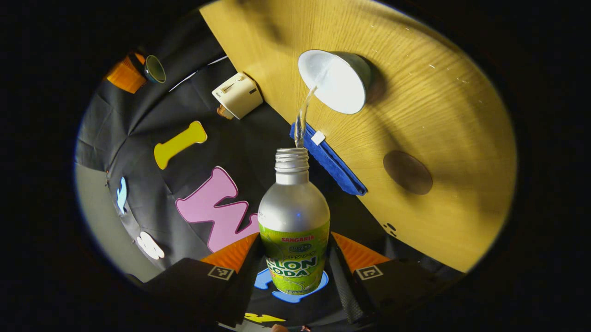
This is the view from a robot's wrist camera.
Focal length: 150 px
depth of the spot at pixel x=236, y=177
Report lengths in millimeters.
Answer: 478 mm
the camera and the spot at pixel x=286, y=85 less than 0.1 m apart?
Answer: no
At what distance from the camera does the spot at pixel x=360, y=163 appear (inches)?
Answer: 11.0 in
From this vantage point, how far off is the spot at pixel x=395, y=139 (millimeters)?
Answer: 142 mm
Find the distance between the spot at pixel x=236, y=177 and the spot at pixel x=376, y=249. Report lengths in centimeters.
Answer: 65.2 cm
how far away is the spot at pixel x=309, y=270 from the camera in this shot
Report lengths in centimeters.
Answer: 9.5 cm
